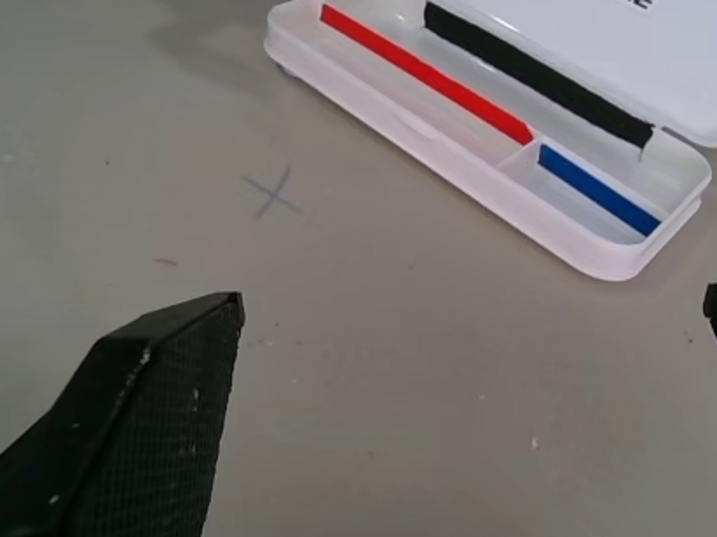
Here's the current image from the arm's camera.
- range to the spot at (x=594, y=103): 28.4 cm
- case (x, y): (x=555, y=82)
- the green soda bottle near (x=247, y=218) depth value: Not in view
